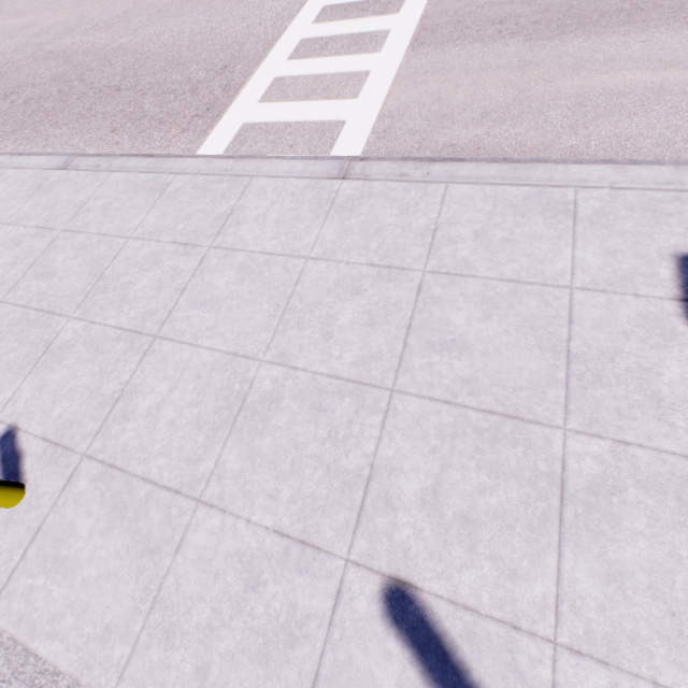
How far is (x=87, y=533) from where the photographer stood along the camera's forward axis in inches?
109

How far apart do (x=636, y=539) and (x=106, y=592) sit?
3.60 metres

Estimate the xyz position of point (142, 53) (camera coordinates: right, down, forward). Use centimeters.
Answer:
(-491, -709, 838)

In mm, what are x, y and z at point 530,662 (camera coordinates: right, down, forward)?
(1043, 1782, 1923)

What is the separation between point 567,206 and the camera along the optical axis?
3352 mm

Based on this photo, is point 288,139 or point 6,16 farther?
point 6,16

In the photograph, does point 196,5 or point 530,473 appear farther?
point 196,5

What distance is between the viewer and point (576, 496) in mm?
2242

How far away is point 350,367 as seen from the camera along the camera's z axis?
3.00 metres

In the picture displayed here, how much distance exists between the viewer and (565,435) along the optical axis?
2.42 m

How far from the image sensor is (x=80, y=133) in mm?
6934

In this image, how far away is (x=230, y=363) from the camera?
3266mm

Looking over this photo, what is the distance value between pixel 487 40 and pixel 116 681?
872 cm

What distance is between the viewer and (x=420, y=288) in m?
3.24

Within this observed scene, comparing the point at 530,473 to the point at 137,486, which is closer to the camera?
the point at 530,473

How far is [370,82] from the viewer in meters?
5.66

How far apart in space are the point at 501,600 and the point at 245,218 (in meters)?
4.34

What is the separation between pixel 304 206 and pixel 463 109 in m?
2.81

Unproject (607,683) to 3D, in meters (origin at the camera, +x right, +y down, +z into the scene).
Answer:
(1.40, 1.80, 1.83)

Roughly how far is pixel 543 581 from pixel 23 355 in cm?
531

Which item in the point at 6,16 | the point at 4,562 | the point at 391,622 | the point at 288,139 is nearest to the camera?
the point at 391,622

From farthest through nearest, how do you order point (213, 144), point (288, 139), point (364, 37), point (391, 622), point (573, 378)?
1. point (364, 37)
2. point (213, 144)
3. point (288, 139)
4. point (573, 378)
5. point (391, 622)

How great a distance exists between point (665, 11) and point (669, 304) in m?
5.46
